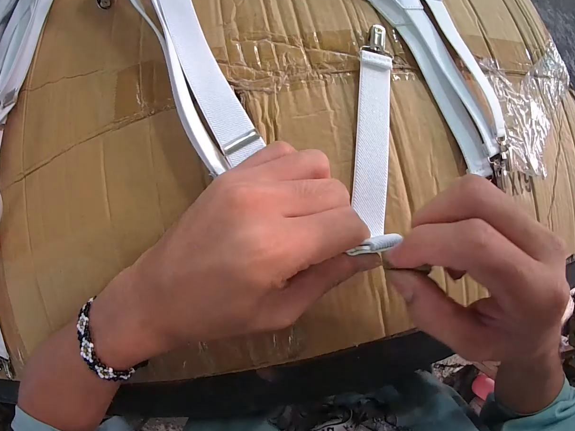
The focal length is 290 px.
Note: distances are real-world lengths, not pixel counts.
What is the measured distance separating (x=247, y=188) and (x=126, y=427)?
267 millimetres

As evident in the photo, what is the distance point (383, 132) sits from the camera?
7.75 inches

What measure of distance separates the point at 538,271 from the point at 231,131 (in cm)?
18.4

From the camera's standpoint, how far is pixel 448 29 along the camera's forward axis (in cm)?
19.7

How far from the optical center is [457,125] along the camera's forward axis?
0.646 feet

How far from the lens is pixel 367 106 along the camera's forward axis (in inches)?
7.71

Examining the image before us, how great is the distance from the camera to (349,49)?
0.203 metres

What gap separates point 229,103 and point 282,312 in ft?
0.458

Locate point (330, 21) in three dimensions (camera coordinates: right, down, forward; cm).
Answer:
(3.1, -16.1, 20.1)

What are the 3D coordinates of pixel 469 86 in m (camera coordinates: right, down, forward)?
(0.158, -0.118, 0.203)

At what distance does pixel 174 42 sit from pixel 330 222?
0.608 ft

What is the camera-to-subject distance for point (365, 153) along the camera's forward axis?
0.639 feet

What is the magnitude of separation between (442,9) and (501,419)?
16.38 inches

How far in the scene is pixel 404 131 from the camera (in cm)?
20.2

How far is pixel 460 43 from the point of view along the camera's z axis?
0.197 meters

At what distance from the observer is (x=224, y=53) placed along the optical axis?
0.201 meters

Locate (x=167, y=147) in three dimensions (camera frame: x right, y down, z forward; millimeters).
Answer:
(-87, -49, 194)

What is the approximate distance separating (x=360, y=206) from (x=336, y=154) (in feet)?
0.131
